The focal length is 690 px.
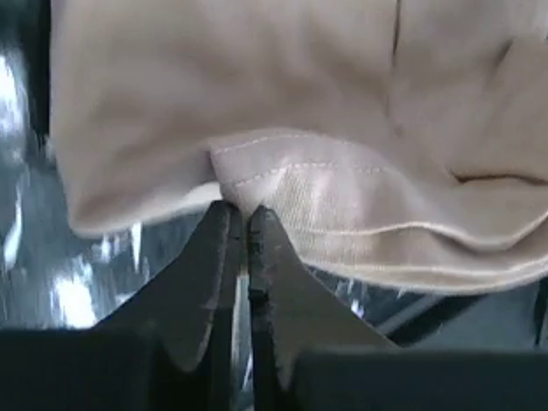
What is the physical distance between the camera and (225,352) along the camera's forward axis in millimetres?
75

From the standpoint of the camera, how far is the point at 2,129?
0.608 feet

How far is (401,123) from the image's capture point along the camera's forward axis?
24.2 centimetres

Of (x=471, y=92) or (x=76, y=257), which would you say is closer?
(x=76, y=257)

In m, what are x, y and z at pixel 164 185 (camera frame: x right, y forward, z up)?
(-0.030, 0.189, 0.006)

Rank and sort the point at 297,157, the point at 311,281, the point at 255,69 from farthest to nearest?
the point at 255,69 → the point at 297,157 → the point at 311,281

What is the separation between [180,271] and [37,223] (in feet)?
0.40

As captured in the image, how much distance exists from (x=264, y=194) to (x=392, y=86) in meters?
0.12

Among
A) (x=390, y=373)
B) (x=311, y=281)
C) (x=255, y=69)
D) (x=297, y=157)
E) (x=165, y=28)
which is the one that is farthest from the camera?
(x=255, y=69)

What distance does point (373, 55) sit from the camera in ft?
0.80

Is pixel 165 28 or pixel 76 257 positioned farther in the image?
pixel 76 257

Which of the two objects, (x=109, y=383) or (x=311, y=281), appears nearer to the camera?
(x=109, y=383)

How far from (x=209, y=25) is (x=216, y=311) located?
0.13m

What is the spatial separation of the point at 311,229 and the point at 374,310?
7.72 inches

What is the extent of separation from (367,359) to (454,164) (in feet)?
0.69

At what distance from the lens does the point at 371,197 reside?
6.73 inches

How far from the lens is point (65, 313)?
230 millimetres

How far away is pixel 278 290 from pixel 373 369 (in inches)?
2.33

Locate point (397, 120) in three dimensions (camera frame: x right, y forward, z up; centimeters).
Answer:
(4.4, 24.3, 3.0)

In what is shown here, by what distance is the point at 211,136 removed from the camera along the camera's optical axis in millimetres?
206

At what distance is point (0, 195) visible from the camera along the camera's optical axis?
0.640ft

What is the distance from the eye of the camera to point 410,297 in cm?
36.3

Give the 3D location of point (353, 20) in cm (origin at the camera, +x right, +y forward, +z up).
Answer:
(2.8, 23.2, 6.4)
